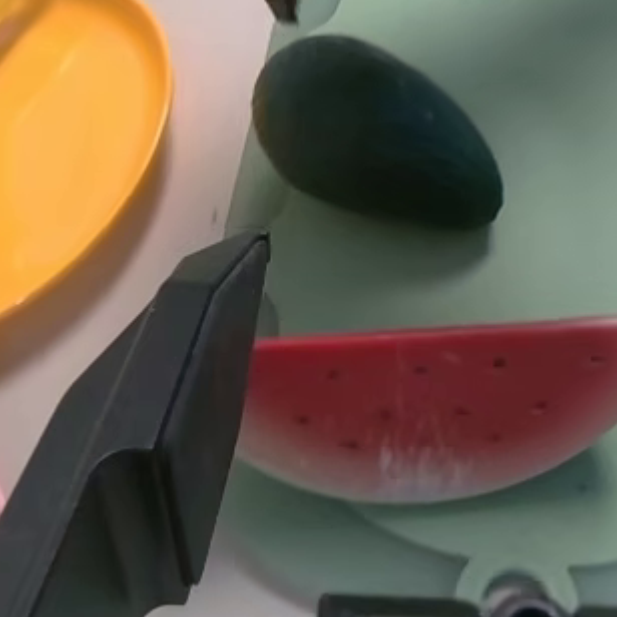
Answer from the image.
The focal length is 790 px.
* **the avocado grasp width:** 0.046 m
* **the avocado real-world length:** 0.080 m
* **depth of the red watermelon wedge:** 0.179 m
